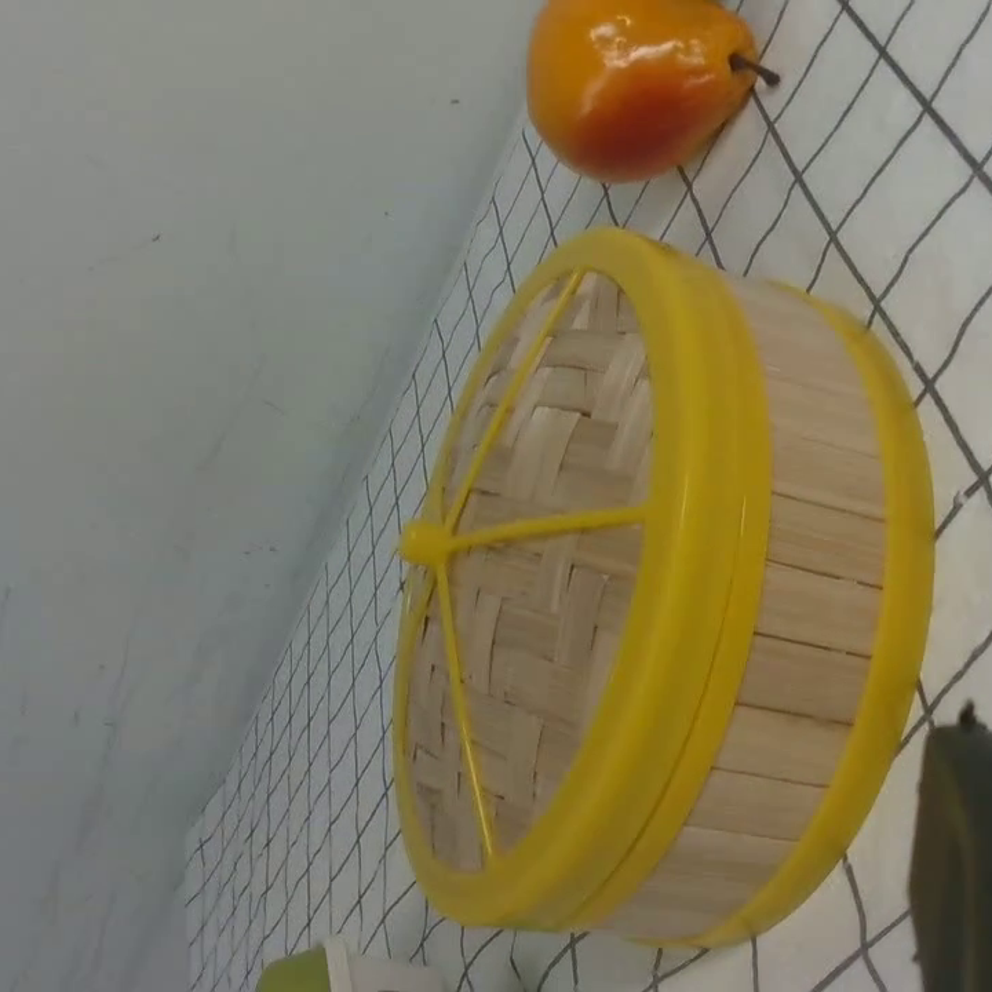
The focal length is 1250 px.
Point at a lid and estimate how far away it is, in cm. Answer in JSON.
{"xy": [539, 551], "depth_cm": 36.6}
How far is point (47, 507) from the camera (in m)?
0.89
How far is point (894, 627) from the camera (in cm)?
33.0
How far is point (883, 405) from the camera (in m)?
0.35
